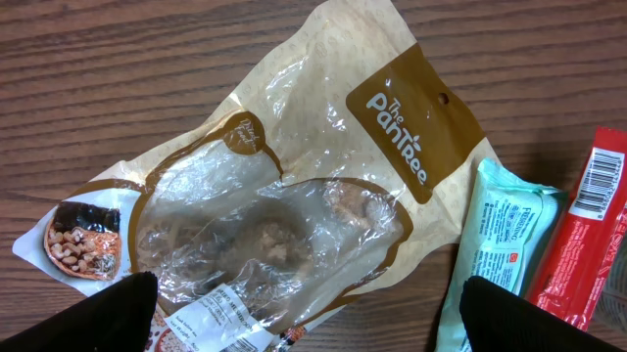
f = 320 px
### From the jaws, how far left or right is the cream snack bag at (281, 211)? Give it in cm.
Left 1.5 centimeters

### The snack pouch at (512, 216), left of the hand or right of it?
Right

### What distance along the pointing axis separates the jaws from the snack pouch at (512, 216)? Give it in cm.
Approximately 7.0 centimeters

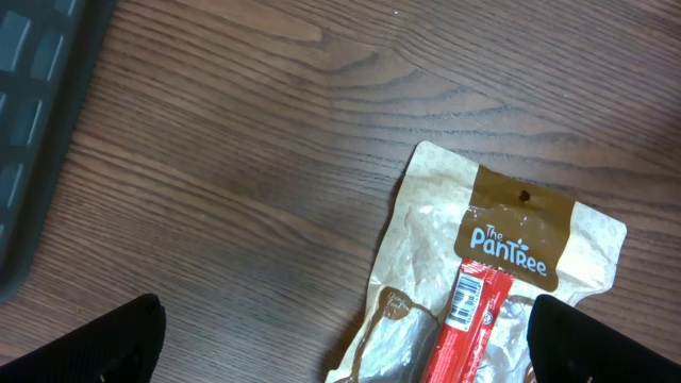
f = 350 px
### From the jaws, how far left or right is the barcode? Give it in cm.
Right 7.9 centimeters

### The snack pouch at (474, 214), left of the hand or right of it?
Right

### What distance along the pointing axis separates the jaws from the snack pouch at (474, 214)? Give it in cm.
Approximately 12.1 centimeters

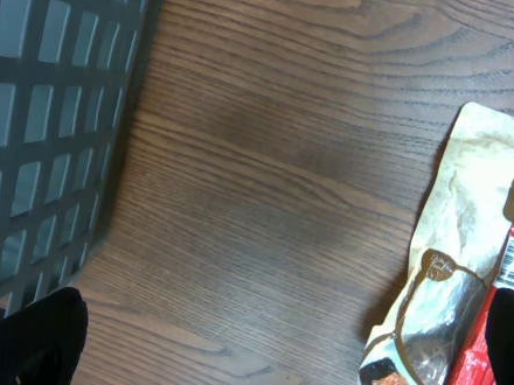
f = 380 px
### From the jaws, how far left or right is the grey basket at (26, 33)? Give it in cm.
Left 9.3 centimeters

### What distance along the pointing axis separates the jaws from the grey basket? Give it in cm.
Approximately 7.7 centimeters

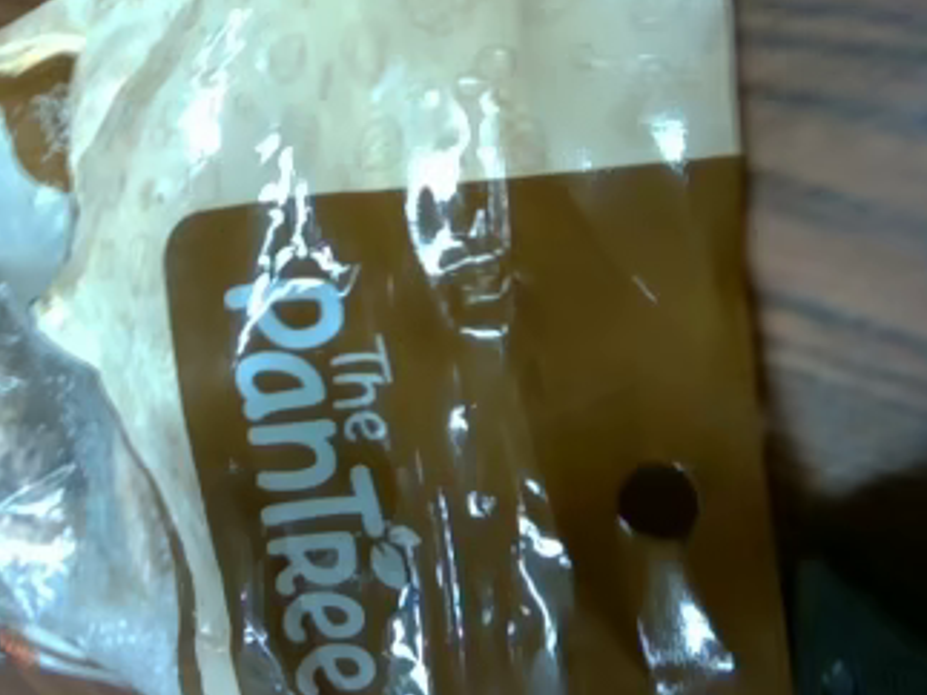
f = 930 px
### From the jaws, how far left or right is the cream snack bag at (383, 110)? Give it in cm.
Right 0.3 centimeters

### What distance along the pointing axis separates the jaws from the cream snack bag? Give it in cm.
Approximately 2.9 centimeters

